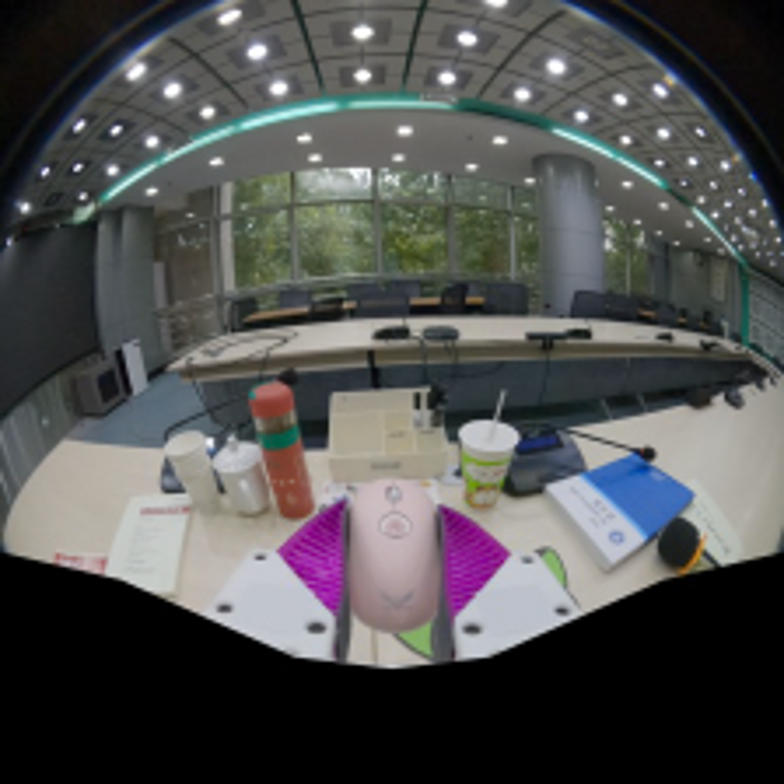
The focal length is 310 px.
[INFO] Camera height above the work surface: 36 cm
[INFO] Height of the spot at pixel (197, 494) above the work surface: 5 cm
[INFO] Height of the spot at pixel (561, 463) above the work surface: 3 cm
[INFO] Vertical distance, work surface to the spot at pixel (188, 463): 11 cm
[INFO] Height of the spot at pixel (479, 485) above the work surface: 6 cm
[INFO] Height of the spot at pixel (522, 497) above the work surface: 0 cm
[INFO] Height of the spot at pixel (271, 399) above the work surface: 21 cm
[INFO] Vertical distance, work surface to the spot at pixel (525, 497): 0 cm
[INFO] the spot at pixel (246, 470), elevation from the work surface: 10 cm
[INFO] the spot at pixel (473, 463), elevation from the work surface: 10 cm
